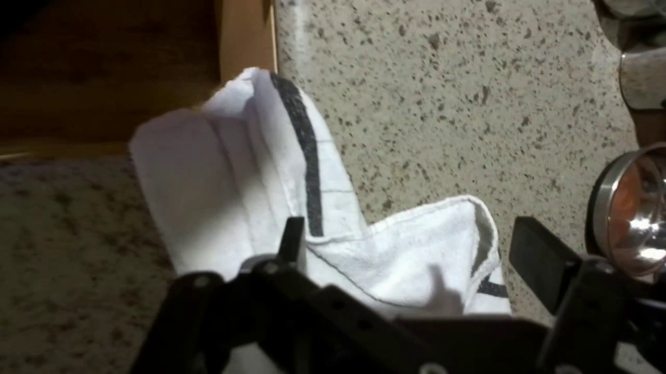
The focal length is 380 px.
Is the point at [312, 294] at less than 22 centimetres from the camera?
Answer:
yes
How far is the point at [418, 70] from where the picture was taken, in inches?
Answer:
11.2 inches
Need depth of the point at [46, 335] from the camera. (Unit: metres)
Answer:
0.220 metres
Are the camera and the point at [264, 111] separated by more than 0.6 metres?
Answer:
no
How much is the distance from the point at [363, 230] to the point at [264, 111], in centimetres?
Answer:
11.2 centimetres
